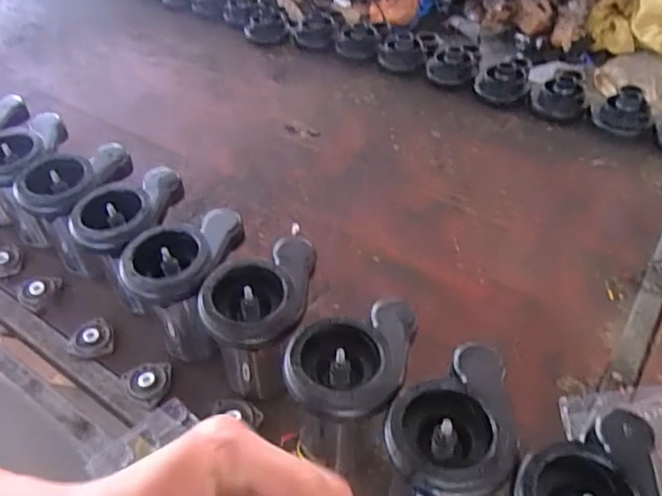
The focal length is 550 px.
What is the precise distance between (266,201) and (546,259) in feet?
1.656

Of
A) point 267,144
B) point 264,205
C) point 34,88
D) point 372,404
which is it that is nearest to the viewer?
point 372,404

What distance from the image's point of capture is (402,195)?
105.5 centimetres

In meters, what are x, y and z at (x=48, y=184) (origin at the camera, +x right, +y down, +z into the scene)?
(-0.432, -0.097, 0.828)

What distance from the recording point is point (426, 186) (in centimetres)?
107.2

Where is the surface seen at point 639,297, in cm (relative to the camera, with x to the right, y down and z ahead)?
(48.0, 7.7, 87.5)

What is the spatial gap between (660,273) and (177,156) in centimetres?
92.1

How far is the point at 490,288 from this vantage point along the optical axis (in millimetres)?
914

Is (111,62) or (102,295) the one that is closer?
(102,295)

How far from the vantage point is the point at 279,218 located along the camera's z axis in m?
1.007

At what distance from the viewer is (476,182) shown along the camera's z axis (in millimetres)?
1075

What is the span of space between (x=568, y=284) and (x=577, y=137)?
17.24 inches

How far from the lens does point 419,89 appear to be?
1.283 metres

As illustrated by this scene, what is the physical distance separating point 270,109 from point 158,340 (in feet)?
2.172

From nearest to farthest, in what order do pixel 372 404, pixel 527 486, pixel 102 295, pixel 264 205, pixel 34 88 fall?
pixel 527 486 → pixel 372 404 → pixel 102 295 → pixel 264 205 → pixel 34 88

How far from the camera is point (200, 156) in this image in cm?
115.6

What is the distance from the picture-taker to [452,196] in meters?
1.054

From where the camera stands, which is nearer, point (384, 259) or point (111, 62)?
point (384, 259)

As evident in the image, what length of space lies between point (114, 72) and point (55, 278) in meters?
0.712

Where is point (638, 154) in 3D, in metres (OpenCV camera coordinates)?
(0.616, -0.188, 1.128)

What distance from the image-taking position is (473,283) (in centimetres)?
92.3

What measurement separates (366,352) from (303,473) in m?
0.399

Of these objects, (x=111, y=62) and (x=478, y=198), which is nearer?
(x=478, y=198)
